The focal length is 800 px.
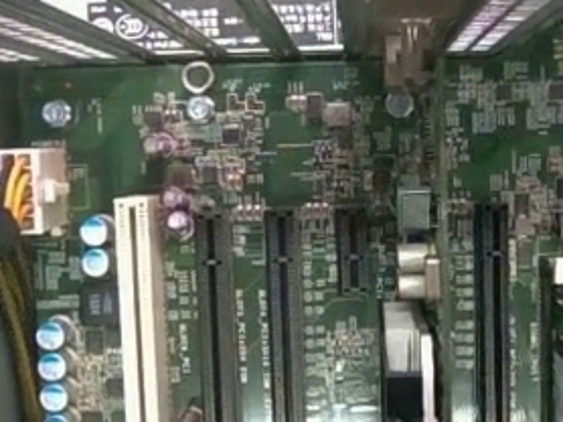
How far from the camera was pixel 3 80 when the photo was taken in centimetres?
24.3

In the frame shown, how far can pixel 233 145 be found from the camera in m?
0.239

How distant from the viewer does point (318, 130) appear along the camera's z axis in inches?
9.29

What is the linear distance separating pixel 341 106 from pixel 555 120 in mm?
64

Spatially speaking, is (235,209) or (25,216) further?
(235,209)

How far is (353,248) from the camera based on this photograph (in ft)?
0.772

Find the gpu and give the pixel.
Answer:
(414, 356)

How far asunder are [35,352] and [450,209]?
0.130 metres

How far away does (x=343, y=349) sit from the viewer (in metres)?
0.239

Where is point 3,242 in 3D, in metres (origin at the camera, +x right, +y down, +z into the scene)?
(-0.065, 0.007, 0.200)

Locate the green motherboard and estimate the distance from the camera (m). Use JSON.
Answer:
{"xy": [355, 327], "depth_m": 0.239}

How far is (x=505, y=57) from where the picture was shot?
229 millimetres

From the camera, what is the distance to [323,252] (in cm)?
23.8

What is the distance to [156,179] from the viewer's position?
0.241 meters

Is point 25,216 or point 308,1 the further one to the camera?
point 25,216

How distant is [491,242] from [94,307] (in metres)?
0.118

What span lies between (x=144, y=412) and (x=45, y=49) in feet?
0.339

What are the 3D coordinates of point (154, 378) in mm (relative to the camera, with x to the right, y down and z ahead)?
(-35, 48, 233)

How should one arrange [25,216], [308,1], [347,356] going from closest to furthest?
[308,1], [25,216], [347,356]
